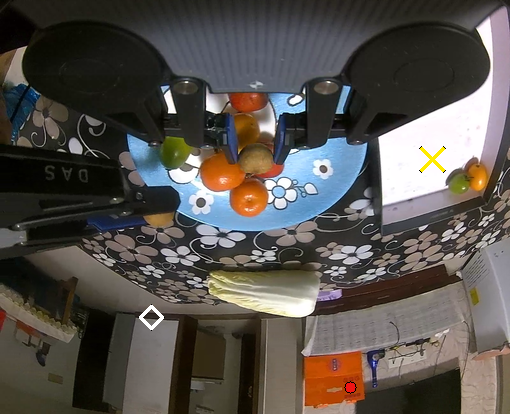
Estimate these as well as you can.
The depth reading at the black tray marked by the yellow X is 0.21 m.
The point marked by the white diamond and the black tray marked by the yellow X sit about 3.20 m from each other.
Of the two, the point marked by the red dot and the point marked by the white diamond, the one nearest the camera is the point marked by the red dot.
